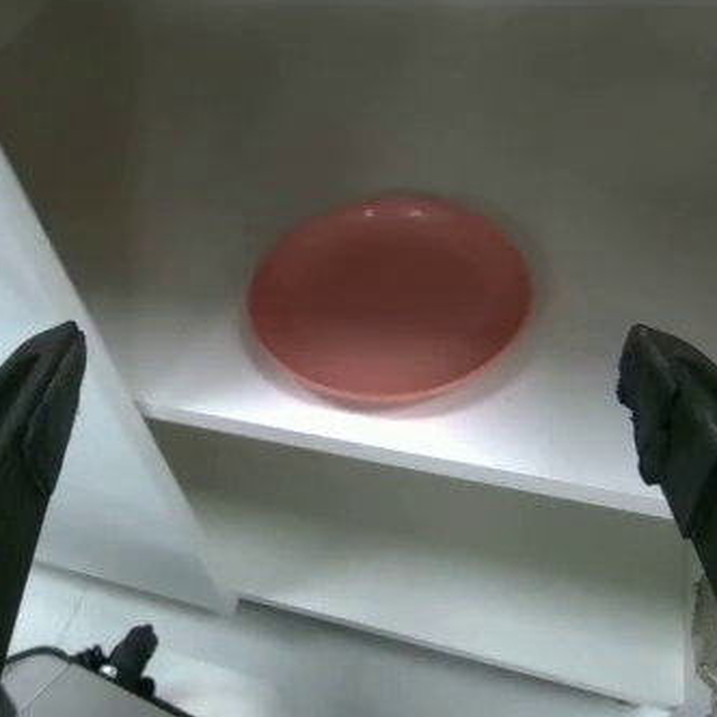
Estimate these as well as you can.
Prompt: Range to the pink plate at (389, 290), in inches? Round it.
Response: approx. 16 inches

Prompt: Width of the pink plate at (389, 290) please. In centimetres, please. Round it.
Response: approx. 16 centimetres

